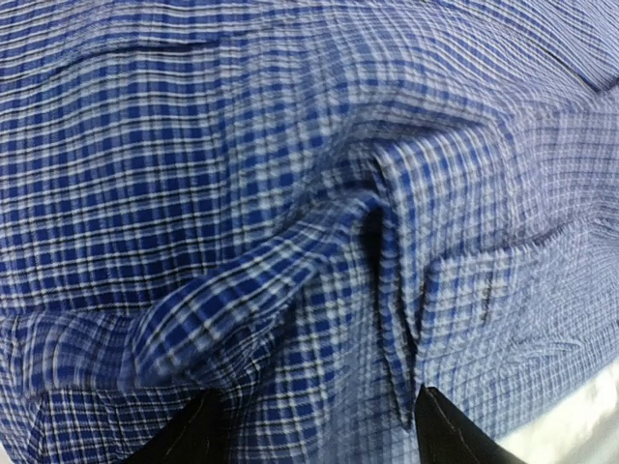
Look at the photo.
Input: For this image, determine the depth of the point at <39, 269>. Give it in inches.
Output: 2.9in
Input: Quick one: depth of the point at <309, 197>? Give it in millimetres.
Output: 96mm
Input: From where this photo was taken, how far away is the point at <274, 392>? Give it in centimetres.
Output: 8.7cm
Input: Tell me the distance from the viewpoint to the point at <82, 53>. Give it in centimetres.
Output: 7.5cm
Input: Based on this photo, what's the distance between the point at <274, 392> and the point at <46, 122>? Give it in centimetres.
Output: 11.0cm
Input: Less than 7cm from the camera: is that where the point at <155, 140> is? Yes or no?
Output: no
